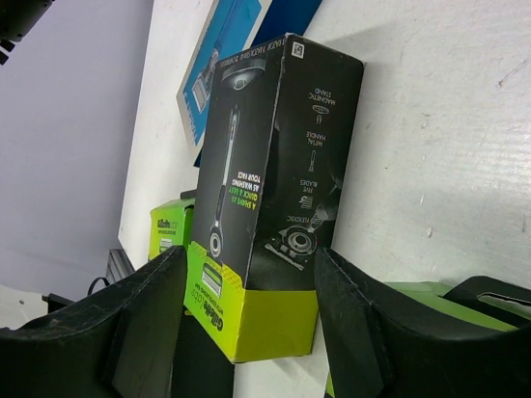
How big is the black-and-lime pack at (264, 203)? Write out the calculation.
Real size: about 17.6 cm
Edges: (236, 361), (295, 35)
Size in the image = sqrt((295 - 236)^2 + (361 - 35)^2) = 331 px
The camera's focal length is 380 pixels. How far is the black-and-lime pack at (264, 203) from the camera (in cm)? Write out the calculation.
Depth = focal length * real size / size in the image = 380 * 17.6 / 331 = 20.2 cm
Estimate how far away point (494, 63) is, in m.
0.153
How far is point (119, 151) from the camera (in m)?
0.807
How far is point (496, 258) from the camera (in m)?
0.144
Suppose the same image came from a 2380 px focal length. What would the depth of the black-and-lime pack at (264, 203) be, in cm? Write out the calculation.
Depth = focal length * real size / size in the image = 2380 * 17.6 / 331 = 126.5 cm
